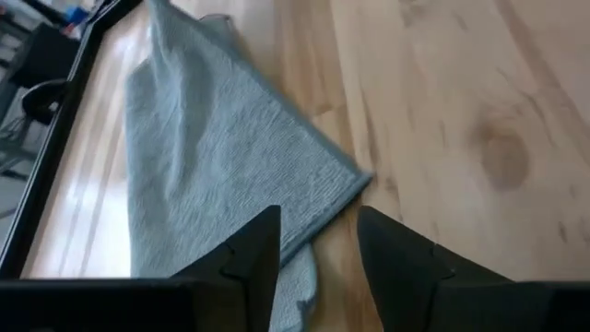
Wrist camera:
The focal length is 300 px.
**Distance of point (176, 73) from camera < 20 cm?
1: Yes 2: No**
2

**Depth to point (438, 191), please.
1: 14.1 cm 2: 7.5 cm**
1

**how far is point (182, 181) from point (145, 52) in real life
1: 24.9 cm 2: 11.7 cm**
1

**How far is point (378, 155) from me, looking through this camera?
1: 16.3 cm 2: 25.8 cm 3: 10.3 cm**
1

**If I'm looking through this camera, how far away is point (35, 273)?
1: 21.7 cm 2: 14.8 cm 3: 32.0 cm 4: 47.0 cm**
3

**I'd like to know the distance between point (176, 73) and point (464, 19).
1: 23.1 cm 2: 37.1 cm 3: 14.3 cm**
1

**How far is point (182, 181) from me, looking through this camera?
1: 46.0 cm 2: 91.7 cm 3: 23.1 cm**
3

